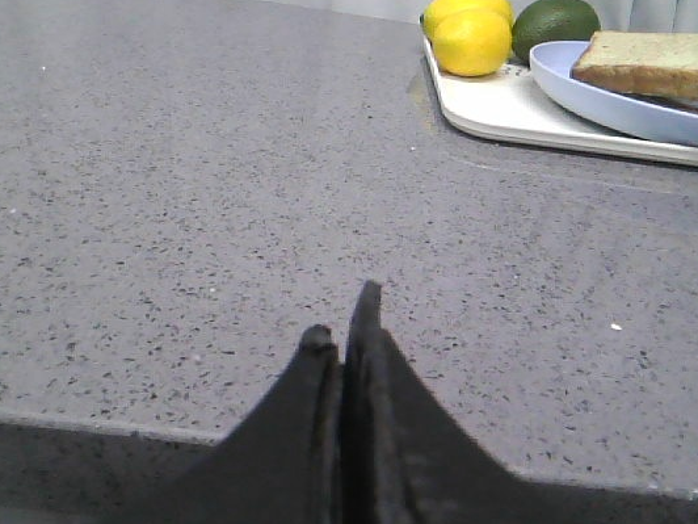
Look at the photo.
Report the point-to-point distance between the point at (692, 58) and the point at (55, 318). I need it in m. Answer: 0.441 m.
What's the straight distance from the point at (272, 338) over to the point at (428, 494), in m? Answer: 0.162 m.
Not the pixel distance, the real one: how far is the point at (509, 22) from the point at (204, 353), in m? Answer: 0.488 m.
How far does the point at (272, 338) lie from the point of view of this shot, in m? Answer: 0.226 m.
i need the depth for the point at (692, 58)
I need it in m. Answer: 0.448 m.
